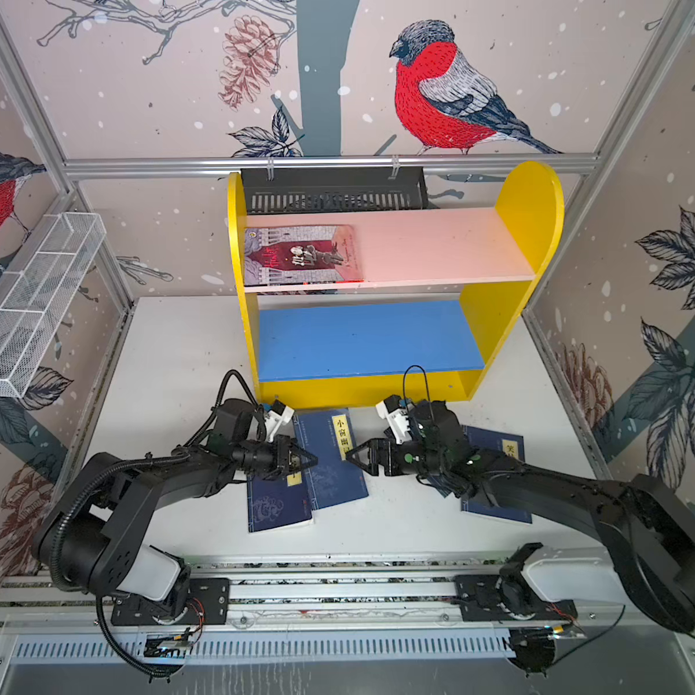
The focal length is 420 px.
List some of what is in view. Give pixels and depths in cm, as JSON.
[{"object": "red illustrated book", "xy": [275, 255], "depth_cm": 71.9}, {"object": "white wire mesh basket", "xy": [51, 270], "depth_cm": 85.7}]
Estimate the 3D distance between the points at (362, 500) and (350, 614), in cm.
19.4
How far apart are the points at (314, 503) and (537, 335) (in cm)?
82.6
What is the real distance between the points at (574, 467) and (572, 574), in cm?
43.2
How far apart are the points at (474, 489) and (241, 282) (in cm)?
47.9
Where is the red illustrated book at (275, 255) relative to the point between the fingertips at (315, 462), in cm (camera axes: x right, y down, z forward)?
-7.1, -38.9, -11.8
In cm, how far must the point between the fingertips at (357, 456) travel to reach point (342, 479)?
5.4
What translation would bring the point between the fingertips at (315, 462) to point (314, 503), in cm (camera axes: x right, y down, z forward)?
-0.3, 6.4, -4.3
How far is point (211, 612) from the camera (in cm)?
73.1
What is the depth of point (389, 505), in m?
0.854
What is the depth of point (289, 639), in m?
0.711
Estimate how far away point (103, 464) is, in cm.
48.8
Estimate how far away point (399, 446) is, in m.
0.768
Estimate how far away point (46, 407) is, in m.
0.906
